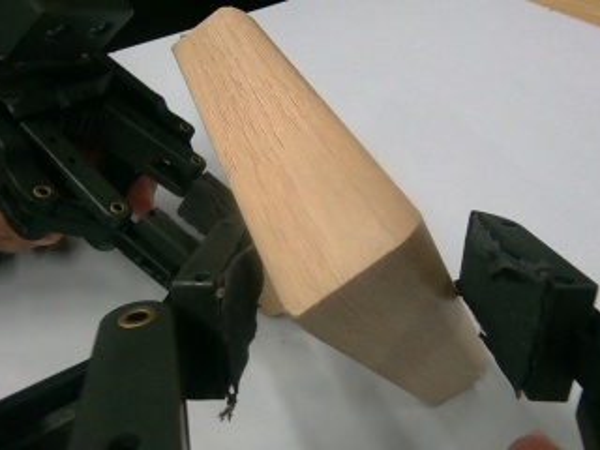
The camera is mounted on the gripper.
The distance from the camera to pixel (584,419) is 6.4 cm.
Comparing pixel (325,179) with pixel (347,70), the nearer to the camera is pixel (325,179).
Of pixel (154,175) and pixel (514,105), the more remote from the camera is pixel (514,105).
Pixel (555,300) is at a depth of 6.5 cm.
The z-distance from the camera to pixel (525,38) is 33.9 cm.
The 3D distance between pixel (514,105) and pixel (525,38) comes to 10.6 cm.
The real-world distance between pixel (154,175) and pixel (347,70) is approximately 21.3 cm.
